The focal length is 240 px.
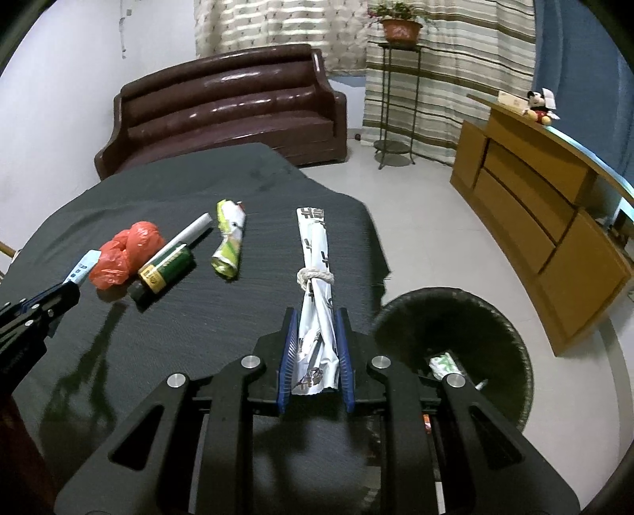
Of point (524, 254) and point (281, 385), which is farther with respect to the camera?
point (524, 254)

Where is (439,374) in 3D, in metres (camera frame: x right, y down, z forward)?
(0.163, 0.158, 0.272)

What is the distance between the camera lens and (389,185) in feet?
4.806

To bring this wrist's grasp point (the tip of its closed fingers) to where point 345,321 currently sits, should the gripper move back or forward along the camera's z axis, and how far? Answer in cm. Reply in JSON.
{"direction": "back", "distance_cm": 2.4}

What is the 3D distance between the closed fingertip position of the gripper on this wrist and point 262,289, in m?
0.068

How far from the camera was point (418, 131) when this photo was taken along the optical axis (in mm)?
1624

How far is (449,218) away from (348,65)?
1550 millimetres

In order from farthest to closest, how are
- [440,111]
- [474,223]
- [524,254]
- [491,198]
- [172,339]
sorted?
1. [440,111]
2. [474,223]
3. [491,198]
4. [524,254]
5. [172,339]

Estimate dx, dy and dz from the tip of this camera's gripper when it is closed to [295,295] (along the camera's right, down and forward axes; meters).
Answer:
(-0.018, -0.009, 0.046)

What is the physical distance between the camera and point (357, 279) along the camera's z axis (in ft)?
0.605

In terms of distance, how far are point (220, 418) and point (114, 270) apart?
20.1 centimetres

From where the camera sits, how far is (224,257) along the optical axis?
182 mm

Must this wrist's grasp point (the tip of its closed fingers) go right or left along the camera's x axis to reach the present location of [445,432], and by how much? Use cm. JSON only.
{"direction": "right", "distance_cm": 3.7}

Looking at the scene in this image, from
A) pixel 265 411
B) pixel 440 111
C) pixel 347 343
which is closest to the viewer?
pixel 265 411

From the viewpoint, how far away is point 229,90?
1.556 meters

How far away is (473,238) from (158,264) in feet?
4.316

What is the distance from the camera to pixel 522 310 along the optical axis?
74.7 centimetres

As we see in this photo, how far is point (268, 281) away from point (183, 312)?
0.073m

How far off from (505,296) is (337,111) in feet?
4.792

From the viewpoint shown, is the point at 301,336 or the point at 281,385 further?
the point at 301,336

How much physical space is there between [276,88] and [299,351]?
7.040 feet

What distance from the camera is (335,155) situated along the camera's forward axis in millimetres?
1659

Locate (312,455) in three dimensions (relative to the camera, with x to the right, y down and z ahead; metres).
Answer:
(-0.003, 0.104, 0.097)

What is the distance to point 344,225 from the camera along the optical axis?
0.231 meters

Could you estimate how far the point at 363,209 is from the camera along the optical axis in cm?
25.5

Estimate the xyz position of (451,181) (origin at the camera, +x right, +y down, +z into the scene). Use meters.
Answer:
(0.933, -0.530, 1.471)

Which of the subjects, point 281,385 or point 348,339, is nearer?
point 281,385
